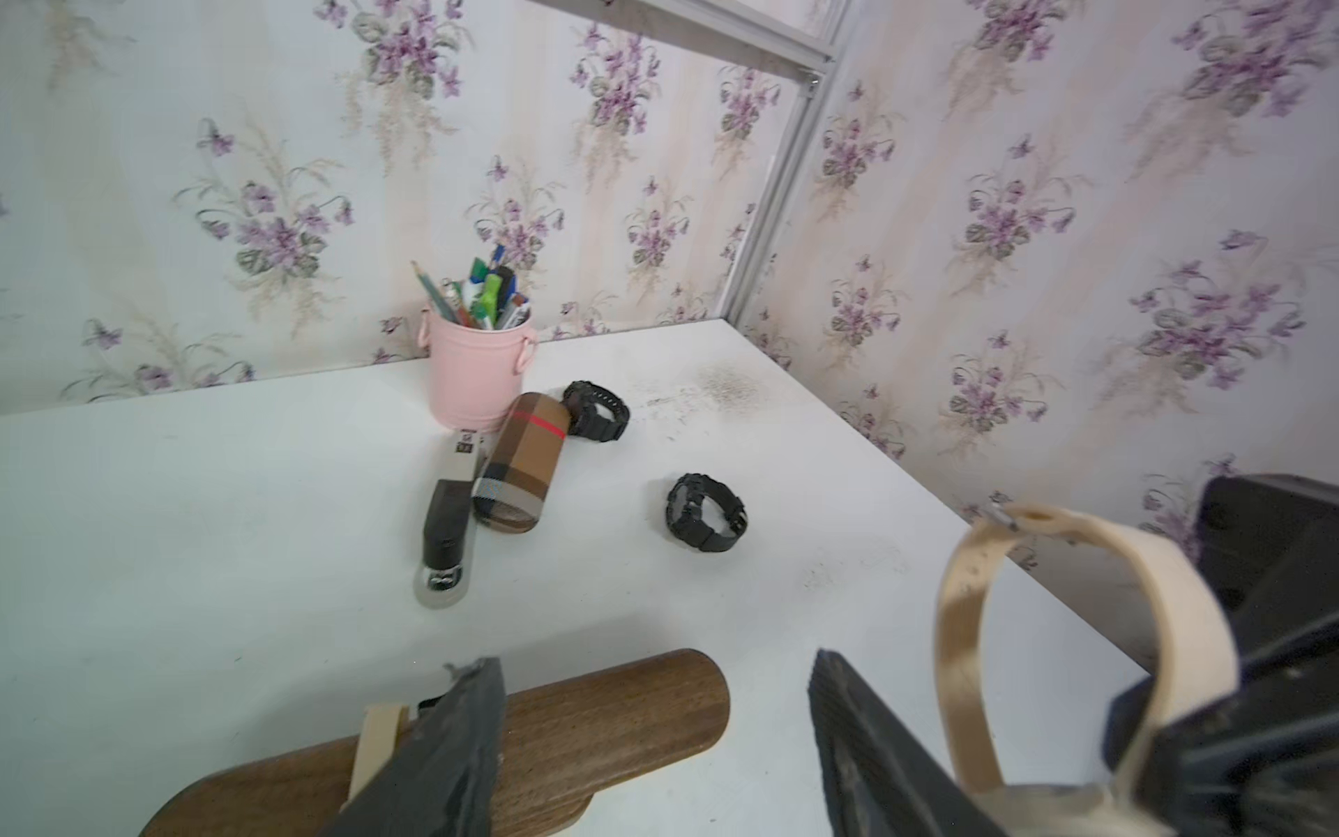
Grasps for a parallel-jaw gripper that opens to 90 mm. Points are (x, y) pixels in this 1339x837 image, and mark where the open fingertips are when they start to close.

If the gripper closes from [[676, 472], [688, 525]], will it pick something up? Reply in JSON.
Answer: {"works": false, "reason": "finger_hits_object"}

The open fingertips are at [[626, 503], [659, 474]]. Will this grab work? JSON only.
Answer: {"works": false, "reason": "misses"}

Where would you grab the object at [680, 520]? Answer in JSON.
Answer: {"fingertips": [[667, 542], [709, 502]]}

